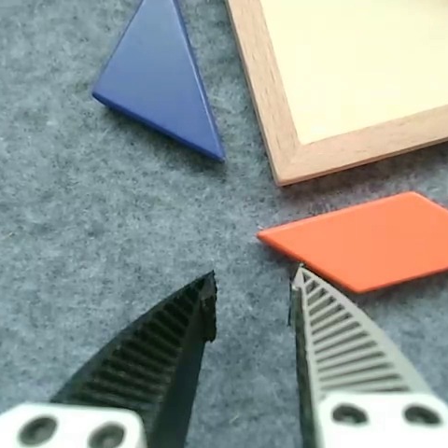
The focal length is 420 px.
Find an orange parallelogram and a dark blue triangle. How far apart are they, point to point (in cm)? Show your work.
Orange parallelogram: at (392, 240), depth ≈ 12.3 cm
Dark blue triangle: at (149, 81), depth ≈ 13.0 cm
Difference in the image plane ≈ 8.7 cm
Depth difference = 13.0 − 12.3 = 0.7 cm
Distance = √(difference in the image plane² + depth difference²) = √(8.7² + 0.7²) = 8.7 cm
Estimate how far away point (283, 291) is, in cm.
13.3
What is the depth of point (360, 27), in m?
0.14
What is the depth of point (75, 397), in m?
0.08
